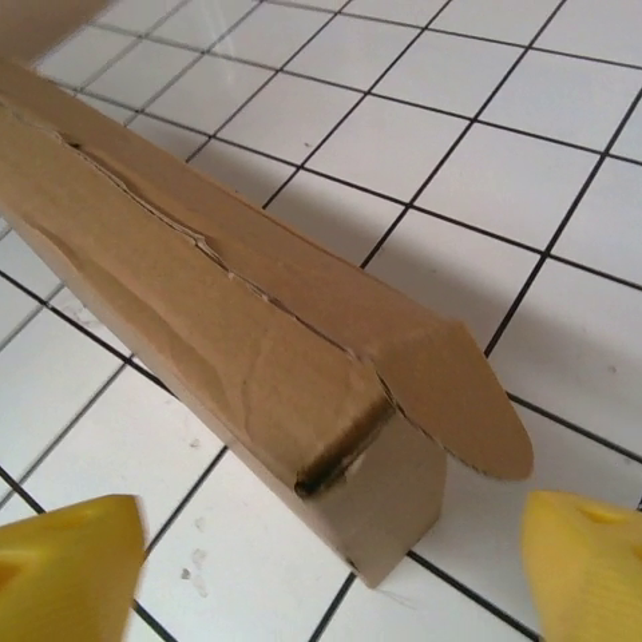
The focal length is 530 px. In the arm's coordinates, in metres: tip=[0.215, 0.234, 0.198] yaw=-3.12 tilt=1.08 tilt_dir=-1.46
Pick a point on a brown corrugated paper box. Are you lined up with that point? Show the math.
Brown corrugated paper box: at (343, 391)
Spot straight below the gripper: (401, 625)
Error right in the picture ≈ -0.001 m
Error up in the picture ≈ 0.039 m
Picture right, in the arm's axes = (cos(yaw), sin(yaw)) = (cos(-3.12), sin(-3.12)) = (-1.000, -0.022)
Picture up, in the arm's axes = (-sin(yaw), cos(yaw)) = (0.022, -1.000)
Move = error right × picture right + error up × picture up = -0.001 × (-1.000, -0.022) + 0.039 × (0.022, -1.000) = (0.002, -0.039) m
Goal = tip + move = (0.215, 0.234) + (0.002, -0.039) = (0.217, 0.195) m
Distance to move = √(0.002² + (-0.039)²) = 0.039 m
Lined up (within 0.02 m)? 0.039 ≥ 0.02, so no
